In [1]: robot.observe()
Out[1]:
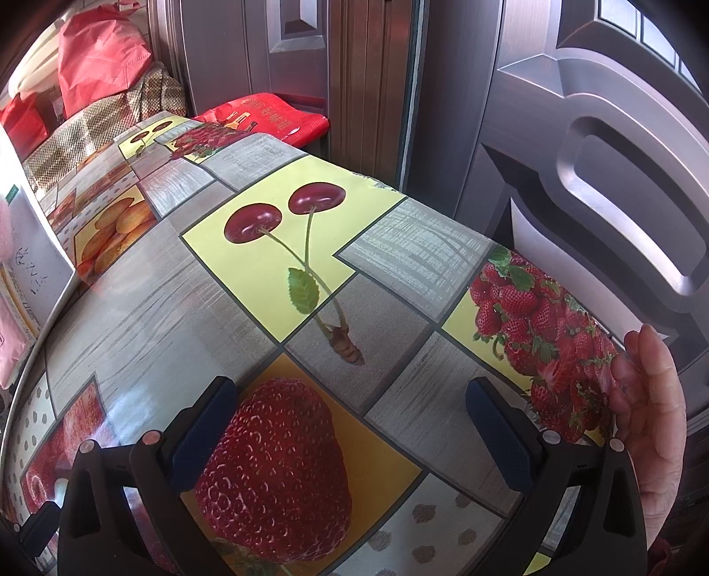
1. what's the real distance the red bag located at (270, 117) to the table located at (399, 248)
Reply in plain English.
About 22 in.
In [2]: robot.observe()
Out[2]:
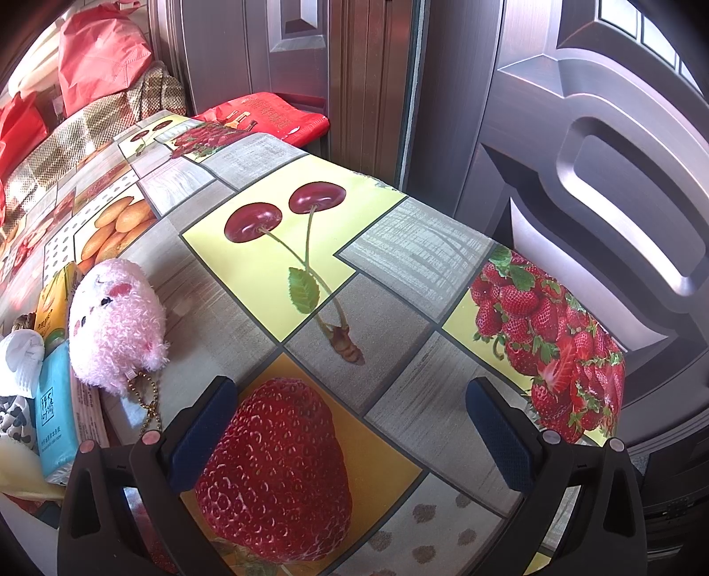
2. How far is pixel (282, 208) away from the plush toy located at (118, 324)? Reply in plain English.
Estimated: 5 in.
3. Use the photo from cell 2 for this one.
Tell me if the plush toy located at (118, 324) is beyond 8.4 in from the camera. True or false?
false
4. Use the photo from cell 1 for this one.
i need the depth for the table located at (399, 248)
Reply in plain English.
Roughly 6 in from the viewpoint.
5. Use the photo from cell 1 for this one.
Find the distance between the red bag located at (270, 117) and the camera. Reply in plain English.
I'd estimate 20 in.
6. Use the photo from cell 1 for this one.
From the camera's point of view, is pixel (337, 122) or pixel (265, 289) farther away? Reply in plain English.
Pixel (337, 122) is farther.
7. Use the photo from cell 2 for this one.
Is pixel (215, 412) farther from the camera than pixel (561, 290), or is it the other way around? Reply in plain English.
Probably pixel (561, 290).
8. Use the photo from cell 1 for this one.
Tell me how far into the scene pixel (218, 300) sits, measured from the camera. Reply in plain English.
Pixel (218, 300) sits about 5 in away.
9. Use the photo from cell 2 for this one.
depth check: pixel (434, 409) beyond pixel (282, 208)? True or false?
false
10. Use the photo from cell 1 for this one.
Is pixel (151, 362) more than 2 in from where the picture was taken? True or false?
true
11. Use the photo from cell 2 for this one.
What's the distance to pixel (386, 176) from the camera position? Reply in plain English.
Roughly 13 in.
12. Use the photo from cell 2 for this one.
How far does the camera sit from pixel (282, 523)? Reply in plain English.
Its depth is about 3 in.
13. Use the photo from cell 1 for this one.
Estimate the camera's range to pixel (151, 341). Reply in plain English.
I'd say 5 in.
